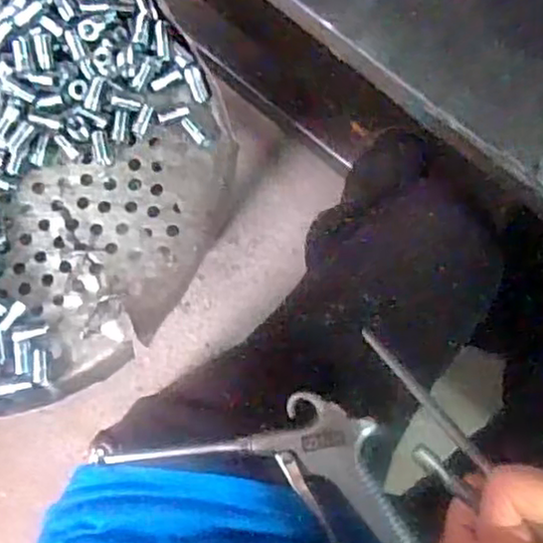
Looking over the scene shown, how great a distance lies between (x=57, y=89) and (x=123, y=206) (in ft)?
0.353

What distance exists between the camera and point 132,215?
1.867 feet

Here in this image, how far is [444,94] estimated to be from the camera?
15.15 inches

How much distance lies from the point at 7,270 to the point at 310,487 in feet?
1.021

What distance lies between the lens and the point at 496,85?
38.7cm

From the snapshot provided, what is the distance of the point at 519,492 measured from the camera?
26.3 centimetres

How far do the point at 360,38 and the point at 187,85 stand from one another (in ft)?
0.753

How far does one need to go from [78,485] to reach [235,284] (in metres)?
0.510

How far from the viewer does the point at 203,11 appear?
926 mm

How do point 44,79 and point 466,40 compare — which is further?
point 44,79

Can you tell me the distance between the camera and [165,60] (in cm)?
57.7

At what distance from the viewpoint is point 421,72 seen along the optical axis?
1.272 feet

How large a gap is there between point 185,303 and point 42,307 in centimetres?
40.4

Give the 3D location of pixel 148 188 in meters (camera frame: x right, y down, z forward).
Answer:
(-0.104, -0.068, 0.579)

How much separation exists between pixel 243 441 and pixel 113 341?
15.0 centimetres

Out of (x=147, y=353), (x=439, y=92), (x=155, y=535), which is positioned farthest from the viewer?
(x=147, y=353)

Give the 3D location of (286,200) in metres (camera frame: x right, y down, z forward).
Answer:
(0.020, -0.097, 0.965)

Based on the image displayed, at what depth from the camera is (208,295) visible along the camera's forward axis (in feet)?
3.128

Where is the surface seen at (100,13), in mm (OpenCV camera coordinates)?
(-140, -209, 571)

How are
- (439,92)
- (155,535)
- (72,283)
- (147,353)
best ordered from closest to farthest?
(439,92)
(155,535)
(72,283)
(147,353)

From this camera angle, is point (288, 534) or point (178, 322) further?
point (178, 322)

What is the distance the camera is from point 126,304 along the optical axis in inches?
21.04

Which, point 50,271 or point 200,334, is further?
point 200,334
